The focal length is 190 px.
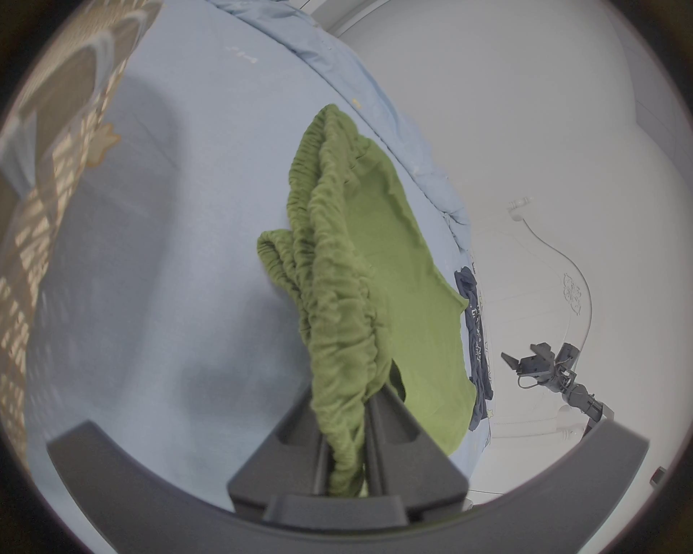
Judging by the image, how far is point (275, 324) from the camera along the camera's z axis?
10.6 cm

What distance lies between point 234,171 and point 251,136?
4.6 cm

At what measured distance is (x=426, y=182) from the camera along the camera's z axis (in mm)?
519

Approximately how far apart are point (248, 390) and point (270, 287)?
6.1cm

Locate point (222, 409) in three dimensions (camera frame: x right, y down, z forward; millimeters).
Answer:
(-62, 66, 70)

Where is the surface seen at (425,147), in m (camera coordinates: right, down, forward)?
(0.270, -0.450, 0.537)

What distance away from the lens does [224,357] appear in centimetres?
7.9

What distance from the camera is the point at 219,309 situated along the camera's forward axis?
0.084 metres

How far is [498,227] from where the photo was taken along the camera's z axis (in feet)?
3.396

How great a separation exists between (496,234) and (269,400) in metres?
1.459

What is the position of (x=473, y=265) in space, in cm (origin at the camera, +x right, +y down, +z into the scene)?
(85.0, -8.1, 110.3)

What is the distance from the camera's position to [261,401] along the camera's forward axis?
86 mm

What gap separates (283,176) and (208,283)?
105 mm

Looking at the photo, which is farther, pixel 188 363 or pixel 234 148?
pixel 234 148

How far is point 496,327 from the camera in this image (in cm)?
86.6

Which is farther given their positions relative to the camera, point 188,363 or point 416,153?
point 416,153

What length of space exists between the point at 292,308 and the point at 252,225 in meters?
0.059

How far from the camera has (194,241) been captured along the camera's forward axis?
0.081 meters

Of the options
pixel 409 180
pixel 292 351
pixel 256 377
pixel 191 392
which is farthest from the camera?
pixel 409 180

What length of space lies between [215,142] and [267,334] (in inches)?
5.38

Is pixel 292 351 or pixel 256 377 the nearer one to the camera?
pixel 256 377

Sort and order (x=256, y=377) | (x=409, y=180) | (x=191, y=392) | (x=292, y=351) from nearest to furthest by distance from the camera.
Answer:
(x=191, y=392) → (x=256, y=377) → (x=292, y=351) → (x=409, y=180)

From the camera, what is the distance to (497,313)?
0.888 meters
